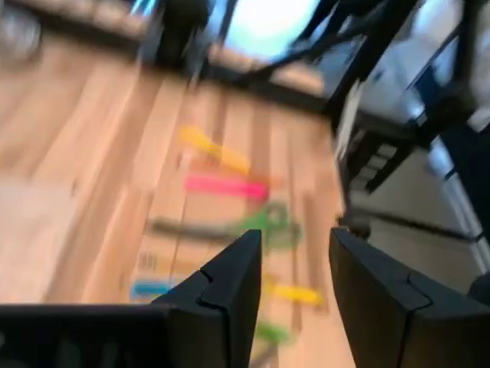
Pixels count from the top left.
How much reach is still needed along the approach axis to get level with the pink pen?
Estimated 41.0 cm.
How far do the fingertips need to slide left or right to match up with the pink pen?
About 5.8 cm left, I think.
